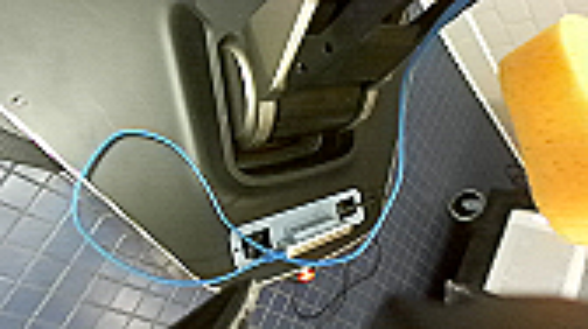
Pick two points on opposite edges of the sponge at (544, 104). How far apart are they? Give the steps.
Physical size ≈ 17.1 cm
Endpoints: (544, 33), (544, 215)
Size in the image = 215 - 33 = 182 px
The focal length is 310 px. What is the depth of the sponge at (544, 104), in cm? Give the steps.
Depth = focal length × physical size / size in the image = 310 × 17.1 / 182 = 29.1 cm
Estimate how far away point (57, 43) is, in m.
0.296
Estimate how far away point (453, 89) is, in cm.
124.0
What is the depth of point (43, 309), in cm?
56.0
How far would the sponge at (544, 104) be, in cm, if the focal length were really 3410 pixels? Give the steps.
Depth = focal length × physical size / size in the image = 3410 × 17.1 / 182 = 320.4 cm
